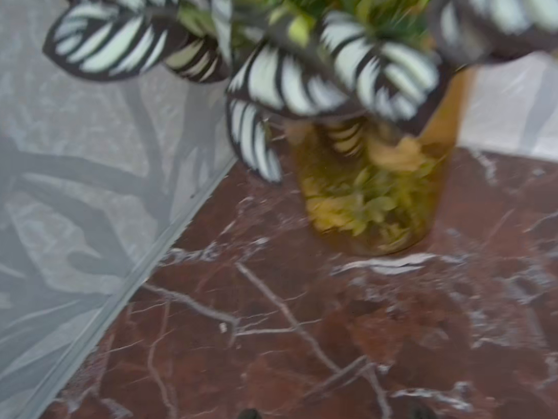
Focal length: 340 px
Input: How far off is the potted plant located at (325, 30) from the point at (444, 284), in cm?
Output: 22.8 cm
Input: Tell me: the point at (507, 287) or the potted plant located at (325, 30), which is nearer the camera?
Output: the potted plant located at (325, 30)
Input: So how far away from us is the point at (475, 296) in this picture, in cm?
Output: 27.0 cm
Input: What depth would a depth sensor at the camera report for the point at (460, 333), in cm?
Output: 25.3 cm
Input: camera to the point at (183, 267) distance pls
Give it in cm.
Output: 35.5 cm
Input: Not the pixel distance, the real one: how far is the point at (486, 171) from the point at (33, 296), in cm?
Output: 46.5 cm
